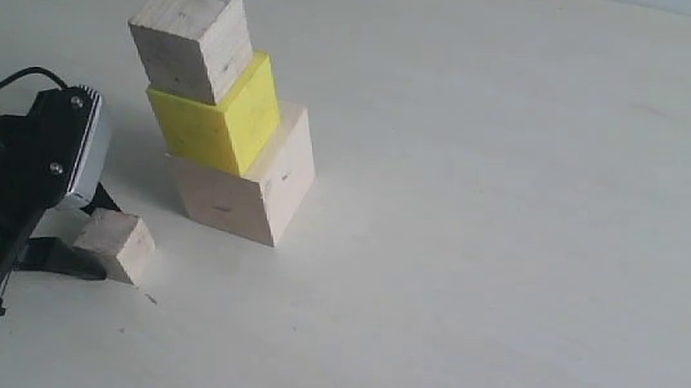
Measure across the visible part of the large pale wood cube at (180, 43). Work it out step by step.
Real size: about 7.0 cm
Opposite edges: (136, 43), (250, 43)
Size in the image = 250 - 136 = 114 px
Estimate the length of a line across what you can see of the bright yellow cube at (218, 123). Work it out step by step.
Real size: about 8.3 cm
Opposite edges: (166, 141), (277, 103)
Size in the image = sqrt((277 - 166)^2 + (141 - 103)^2) = 117 px
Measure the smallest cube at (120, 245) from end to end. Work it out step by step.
Real size: about 5.3 cm
Opposite edges: (84, 227), (147, 259)
Size in the image = sqrt((147 - 84)^2 + (259 - 227)^2) = 71 px
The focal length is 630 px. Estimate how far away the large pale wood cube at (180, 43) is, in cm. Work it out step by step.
Distance = focal length * real size / size in the image = 630 * 7.0 / 114 = 38.7 cm
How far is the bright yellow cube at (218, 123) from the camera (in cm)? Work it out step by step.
Distance = focal length * real size / size in the image = 630 * 8.3 / 117 = 44.7 cm
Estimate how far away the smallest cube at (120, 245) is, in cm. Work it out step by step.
Distance = focal length * real size / size in the image = 630 * 5.3 / 71 = 47.0 cm
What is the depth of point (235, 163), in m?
0.437
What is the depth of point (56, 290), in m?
0.509
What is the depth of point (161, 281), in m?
0.504
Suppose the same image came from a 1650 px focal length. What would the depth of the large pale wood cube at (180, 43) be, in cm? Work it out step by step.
Distance = focal length * real size / size in the image = 1650 * 7.0 / 114 = 101.3 cm
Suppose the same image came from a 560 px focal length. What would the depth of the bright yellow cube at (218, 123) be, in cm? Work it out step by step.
Distance = focal length * real size / size in the image = 560 * 8.3 / 117 = 39.7 cm
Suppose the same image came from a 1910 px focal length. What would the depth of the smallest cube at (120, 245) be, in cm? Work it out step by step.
Distance = focal length * real size / size in the image = 1910 * 5.3 / 71 = 142.6 cm
